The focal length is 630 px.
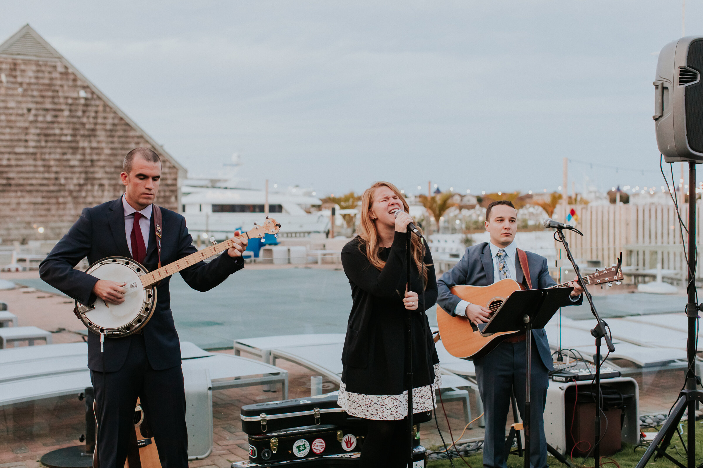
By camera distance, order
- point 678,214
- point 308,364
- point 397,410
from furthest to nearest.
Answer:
point 308,364 → point 678,214 → point 397,410

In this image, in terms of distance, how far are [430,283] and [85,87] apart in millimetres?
20299

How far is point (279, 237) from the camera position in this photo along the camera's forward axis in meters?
39.0

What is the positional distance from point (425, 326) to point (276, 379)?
2.04m

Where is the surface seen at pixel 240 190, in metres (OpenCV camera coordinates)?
(-9.12, -3.59, 52.00)

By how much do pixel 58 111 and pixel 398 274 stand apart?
803 inches

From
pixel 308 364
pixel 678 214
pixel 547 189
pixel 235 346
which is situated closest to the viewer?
pixel 678 214

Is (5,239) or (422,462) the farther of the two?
(5,239)

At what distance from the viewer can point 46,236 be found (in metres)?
20.6

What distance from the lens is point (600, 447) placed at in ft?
14.3

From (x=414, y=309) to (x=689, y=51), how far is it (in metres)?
2.10

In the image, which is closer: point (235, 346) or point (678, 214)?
point (678, 214)

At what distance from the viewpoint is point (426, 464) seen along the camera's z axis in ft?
12.8

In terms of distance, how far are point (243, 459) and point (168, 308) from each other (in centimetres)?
170

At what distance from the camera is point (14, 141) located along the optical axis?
1986cm

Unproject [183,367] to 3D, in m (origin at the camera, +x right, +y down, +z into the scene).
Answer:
(-1.27, 1.01, 4.75)

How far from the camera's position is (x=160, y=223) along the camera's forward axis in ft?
9.62

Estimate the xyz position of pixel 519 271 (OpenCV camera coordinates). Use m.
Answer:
(1.02, 0.23, 3.81)

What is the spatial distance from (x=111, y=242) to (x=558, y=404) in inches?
122

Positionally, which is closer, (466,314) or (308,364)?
(466,314)

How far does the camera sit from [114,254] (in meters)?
2.84

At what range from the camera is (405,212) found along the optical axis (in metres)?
3.03

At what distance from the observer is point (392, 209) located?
3000 millimetres
